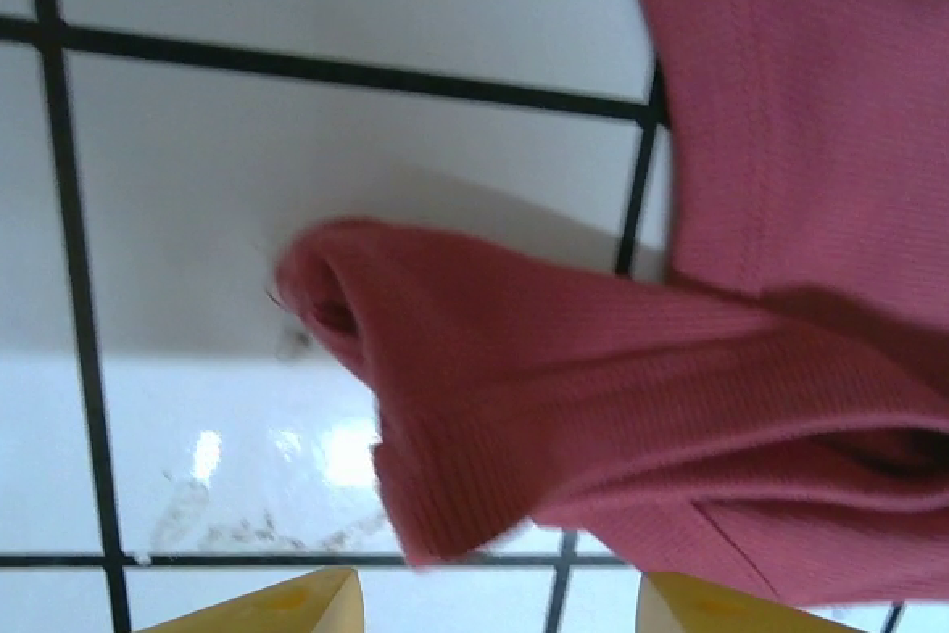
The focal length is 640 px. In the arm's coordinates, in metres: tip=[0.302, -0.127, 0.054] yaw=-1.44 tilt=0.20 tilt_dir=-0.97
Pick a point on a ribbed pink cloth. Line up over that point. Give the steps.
Ribbed pink cloth: at (777, 426)
Going straight down, the gripper lands at: (458, 453)
Offset right in the picture: about 0.056 m
Offset up in the picture: about 0.014 m
Picture right, in the arm's axes = (cos(yaw), sin(yaw)) = (cos(-1.44), sin(-1.44)) = (0.130, -0.991)
Picture up, in the arm's axes = (-sin(yaw), cos(yaw)) = (0.991, 0.130)
Move = offset right * picture right + offset up * picture up = 0.056 * (0.130, -0.991) + 0.014 * (0.991, 0.130) = (0.021, -0.054) m
Goal = tip + move = (0.302, -0.127) + (0.021, -0.054) = (0.323, -0.181) m
Length of the move = sqrt(0.021^2 + (-0.054)^2) = 0.058 m
Lined up to begin with (within 0.02 m)? 0.058 >= 0.02, so no
